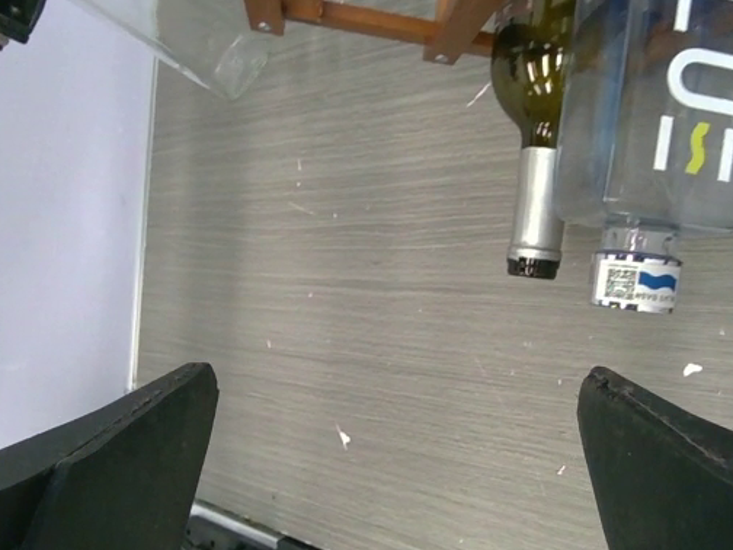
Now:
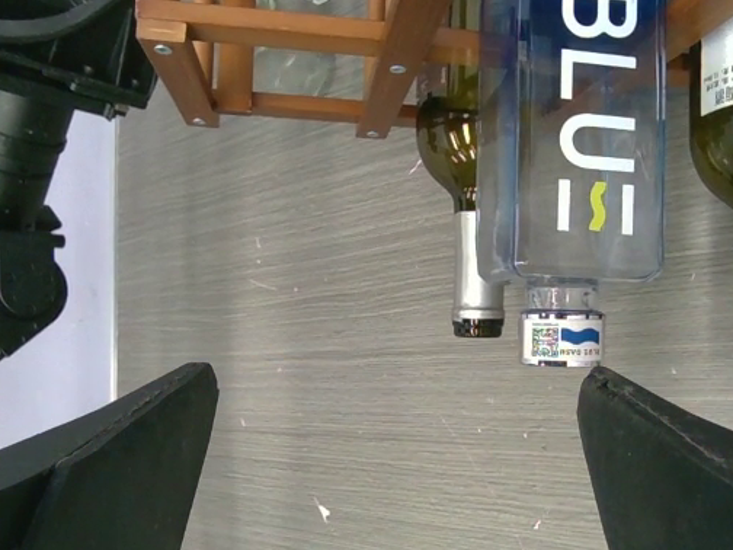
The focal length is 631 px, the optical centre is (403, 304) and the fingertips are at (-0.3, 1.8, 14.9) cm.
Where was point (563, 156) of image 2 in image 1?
[669, 92]
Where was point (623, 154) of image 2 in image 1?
[731, 96]
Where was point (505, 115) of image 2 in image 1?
[609, 44]
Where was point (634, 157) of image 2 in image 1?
out of view
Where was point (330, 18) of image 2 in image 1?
out of view
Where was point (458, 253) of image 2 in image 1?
[521, 191]
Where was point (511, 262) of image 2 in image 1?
[599, 197]
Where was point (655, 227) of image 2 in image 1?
out of view
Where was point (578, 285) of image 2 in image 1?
[659, 229]
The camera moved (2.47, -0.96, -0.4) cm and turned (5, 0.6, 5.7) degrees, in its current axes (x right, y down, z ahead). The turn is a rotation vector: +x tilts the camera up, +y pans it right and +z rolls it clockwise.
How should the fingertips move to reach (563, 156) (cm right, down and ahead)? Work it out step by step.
Same point in image 1: (669, 92)
Lens distortion: small
With the camera's turn undone = (669, 92) rotated by (-5, -0.6, -5.7) degrees = (635, 128)
Parallax in x = 635 − 563 = 72 px
Pixels from centre = 635 − 403 = 232 px
Depth = (focal length × move right − pixels from centre × move ahead) ÷ parallax = (631 × 2.47 − 232 × (-0.4)) ÷ 72 = (1558.57 − (-92.8)) ÷ 72 = 1651.37 ÷ 72 = 22.9 cm
Right of the camera = (x − centre x) × depth ÷ focal length = (563 − 403) × 22.9 ÷ 631 = 5.8 cm
Down from the camera = (y − centre y) × depth ÷ focal length = (156 − 304) × 22.9 ÷ 631 = -5.4 cm
From the fingertips = (right, down, depth) − fingertips = (5.8, -5.4, 22.9) − (-0.3, 1.8, 14.9) = (6.1, -7.2, 8.0) cm
Between the fingers? no
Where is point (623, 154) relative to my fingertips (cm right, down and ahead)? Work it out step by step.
Same point in image 1: (731, 96)
Lens distortion: small
With the camera's turn undone = (731, 96) rotated by (-5, -0.6, -5.7) degrees = (695, 126)
Parallax in x = 695 − 623 = 72 px
Pixels from centre = 695 − 403 = 292 px
Depth = (focal length × move right − pixels from centre × move ahead) ÷ parallax = (631 × 2.47 − 292 × (-0.4)) ÷ 72 = (1558.57 − (-116.8)) ÷ 72 = 1675.37 ÷ 72 = 23.3 cm
Right of the camera = (x − centre x) × depth ÷ focal length = (623 − 403) × 23.3 ÷ 631 = 8.1 cm
Down from the camera = (y − centre y) × depth ÷ focal length = (154 − 304) × 23.3 ÷ 631 = -5.5 cm
From the fingertips = (right, down, depth) − fingertips = (8.1, -5.5, 23.3) − (-0.3, 1.8, 14.9) = (8.4, -7.3, 8.4) cm
Between the fingers? no
